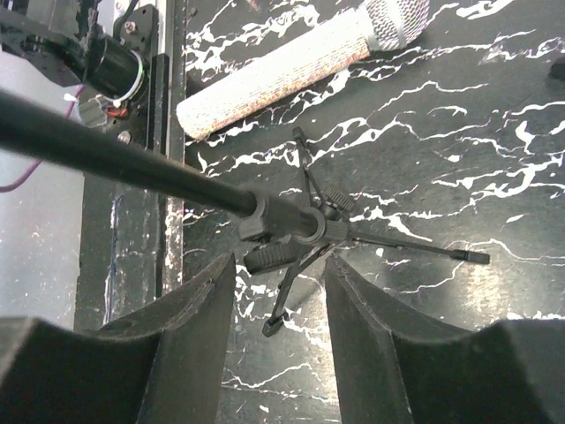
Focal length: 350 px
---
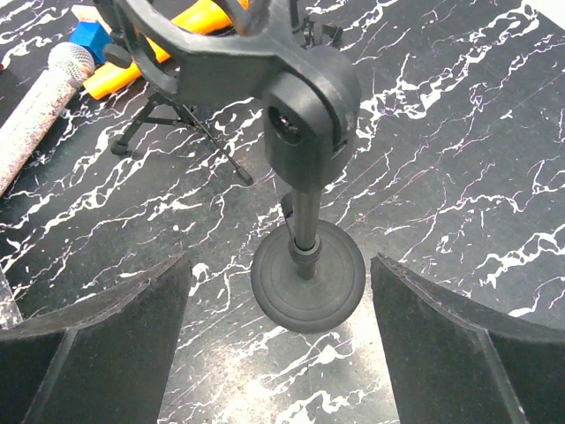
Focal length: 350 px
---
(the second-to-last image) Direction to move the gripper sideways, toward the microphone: right.
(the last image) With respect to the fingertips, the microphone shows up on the left side of the frame.
